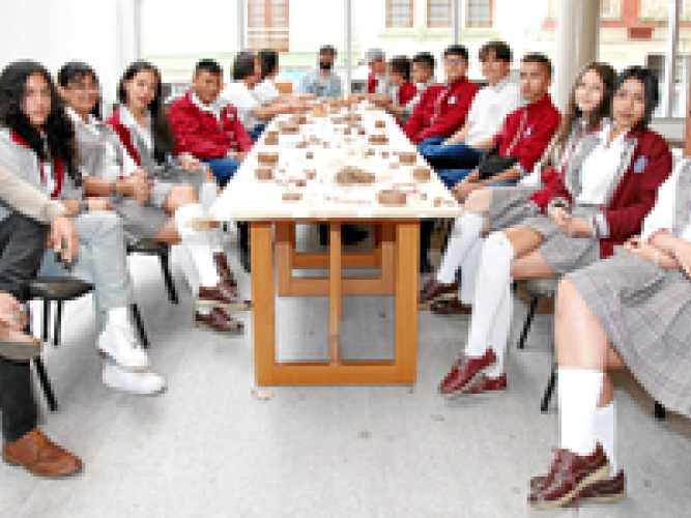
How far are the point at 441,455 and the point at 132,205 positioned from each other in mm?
1615

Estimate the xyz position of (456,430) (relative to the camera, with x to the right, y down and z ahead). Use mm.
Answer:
(328, 508, 2216)

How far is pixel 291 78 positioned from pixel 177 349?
6.61 m

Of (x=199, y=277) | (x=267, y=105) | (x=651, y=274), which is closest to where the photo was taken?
(x=651, y=274)

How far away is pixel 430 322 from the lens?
315cm

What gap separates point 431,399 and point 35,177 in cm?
150

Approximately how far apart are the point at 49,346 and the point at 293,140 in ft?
5.17

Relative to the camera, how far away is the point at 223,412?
2321 millimetres

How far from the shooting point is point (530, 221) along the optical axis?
257 centimetres

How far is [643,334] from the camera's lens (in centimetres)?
172

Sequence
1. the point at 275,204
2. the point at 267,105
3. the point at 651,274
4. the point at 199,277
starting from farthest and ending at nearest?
1. the point at 267,105
2. the point at 199,277
3. the point at 275,204
4. the point at 651,274

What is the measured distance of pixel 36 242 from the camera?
88.1 inches

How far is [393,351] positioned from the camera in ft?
9.30

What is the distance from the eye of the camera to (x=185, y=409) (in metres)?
2.34

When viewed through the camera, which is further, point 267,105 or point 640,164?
point 267,105

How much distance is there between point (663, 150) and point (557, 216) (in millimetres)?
369

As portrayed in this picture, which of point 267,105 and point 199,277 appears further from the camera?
point 267,105

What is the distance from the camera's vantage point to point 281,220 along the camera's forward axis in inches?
86.7

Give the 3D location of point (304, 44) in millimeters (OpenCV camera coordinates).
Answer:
(-592, -3063, 10624)

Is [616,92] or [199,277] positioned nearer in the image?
[616,92]

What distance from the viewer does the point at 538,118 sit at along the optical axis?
11.2 ft

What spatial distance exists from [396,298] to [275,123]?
2352mm

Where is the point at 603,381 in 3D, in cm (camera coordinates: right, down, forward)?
(60, 29, 174)
